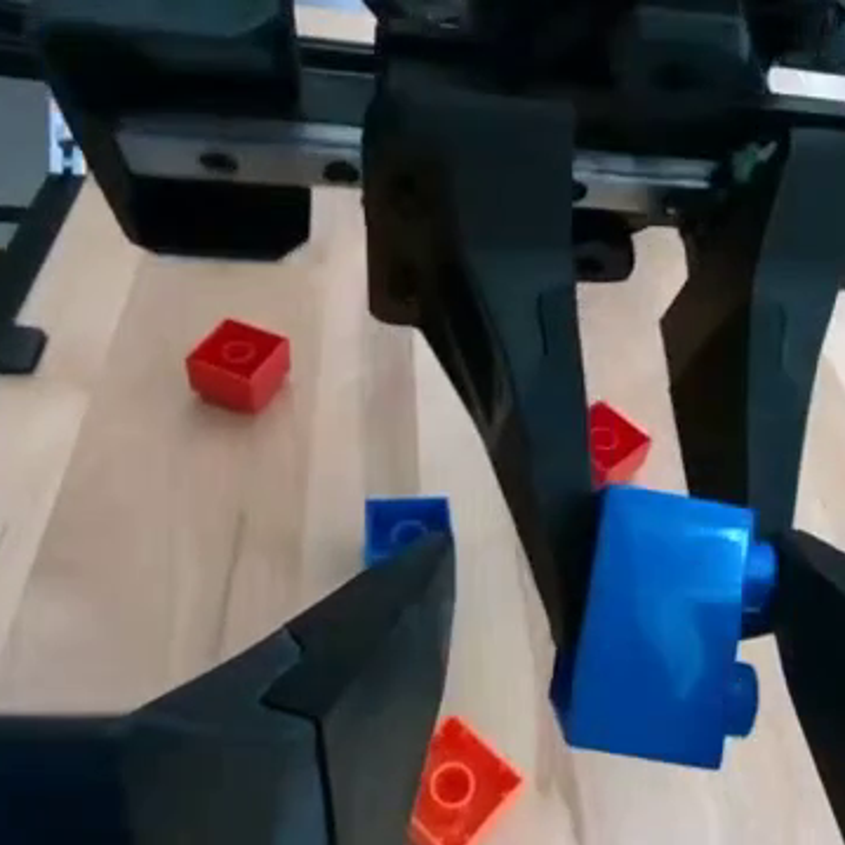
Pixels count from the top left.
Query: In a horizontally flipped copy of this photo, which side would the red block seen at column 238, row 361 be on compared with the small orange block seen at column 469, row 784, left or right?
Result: right
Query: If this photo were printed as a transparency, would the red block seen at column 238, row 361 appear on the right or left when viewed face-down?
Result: right
